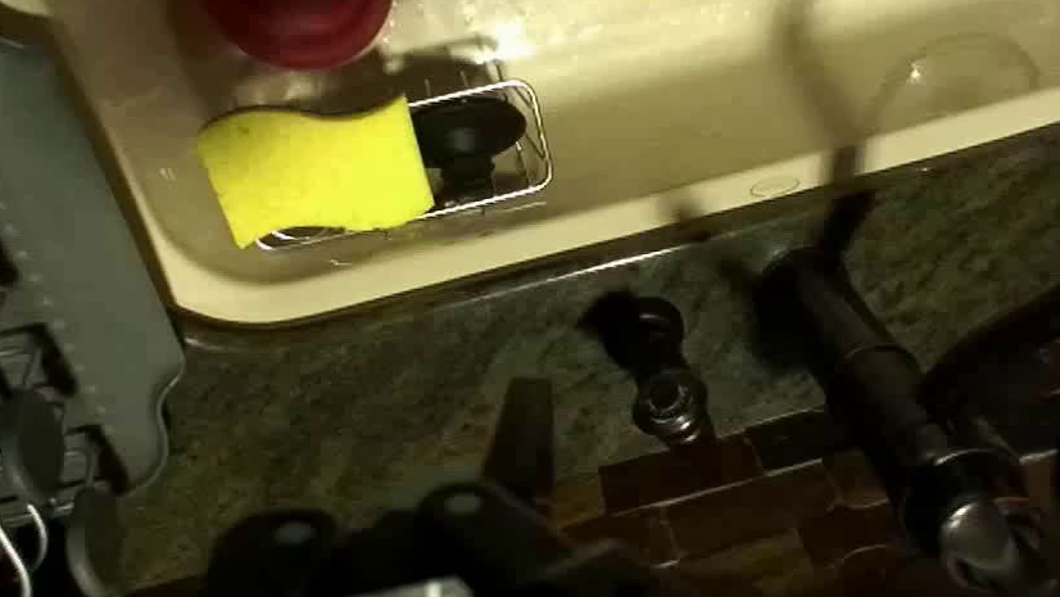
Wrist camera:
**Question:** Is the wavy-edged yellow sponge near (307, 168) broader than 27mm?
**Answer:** yes

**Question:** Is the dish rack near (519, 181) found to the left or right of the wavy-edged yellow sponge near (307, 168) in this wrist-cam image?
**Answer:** right

